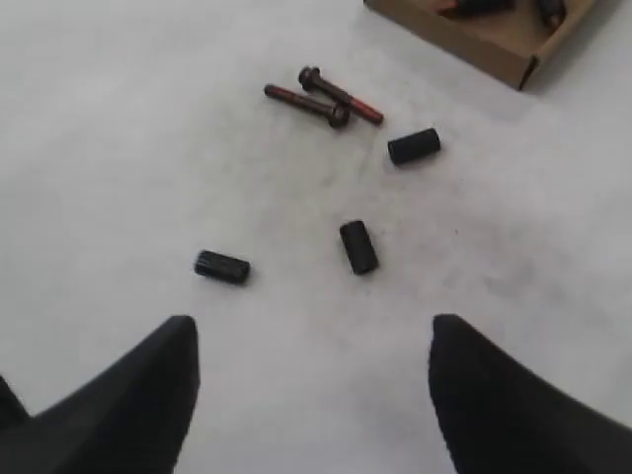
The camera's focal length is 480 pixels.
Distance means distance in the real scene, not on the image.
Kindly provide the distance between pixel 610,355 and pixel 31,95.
About 0.471 m
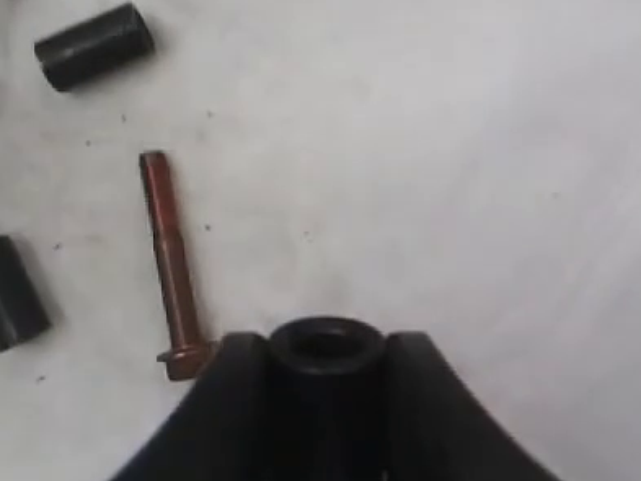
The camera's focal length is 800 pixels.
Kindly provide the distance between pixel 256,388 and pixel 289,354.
About 0.008 m
